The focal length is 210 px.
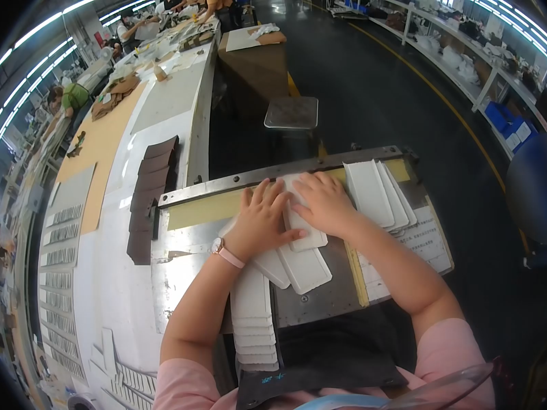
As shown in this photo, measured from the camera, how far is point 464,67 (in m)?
1.547

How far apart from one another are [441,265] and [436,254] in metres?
0.027

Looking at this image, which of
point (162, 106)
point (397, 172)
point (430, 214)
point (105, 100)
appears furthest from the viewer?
point (105, 100)

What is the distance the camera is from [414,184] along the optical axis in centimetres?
39.6

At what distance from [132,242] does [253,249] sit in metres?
0.463

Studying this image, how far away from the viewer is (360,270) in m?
0.336

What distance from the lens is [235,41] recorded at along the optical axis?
1.155m

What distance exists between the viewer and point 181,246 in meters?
0.404

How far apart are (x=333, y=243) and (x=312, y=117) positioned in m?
0.911

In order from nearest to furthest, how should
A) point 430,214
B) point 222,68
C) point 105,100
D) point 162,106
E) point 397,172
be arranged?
1. point 430,214
2. point 397,172
3. point 162,106
4. point 105,100
5. point 222,68

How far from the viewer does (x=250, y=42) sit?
43.81 inches

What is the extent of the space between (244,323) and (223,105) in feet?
5.889

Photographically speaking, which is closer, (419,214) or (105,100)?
(419,214)

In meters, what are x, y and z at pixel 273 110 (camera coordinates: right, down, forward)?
(-0.004, -0.537, 1.111)

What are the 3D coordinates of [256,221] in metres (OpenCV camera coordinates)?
(-0.028, 0.027, 0.349)

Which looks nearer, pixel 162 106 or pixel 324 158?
pixel 324 158

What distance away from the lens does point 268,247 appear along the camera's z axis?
1.142 feet

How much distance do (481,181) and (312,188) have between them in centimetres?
203.0

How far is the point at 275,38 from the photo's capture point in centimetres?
110.6

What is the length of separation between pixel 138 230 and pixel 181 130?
1.360 feet

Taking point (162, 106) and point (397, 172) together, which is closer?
point (397, 172)

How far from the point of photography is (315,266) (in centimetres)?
35.0

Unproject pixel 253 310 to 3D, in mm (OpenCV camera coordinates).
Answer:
(-36, 177, 323)
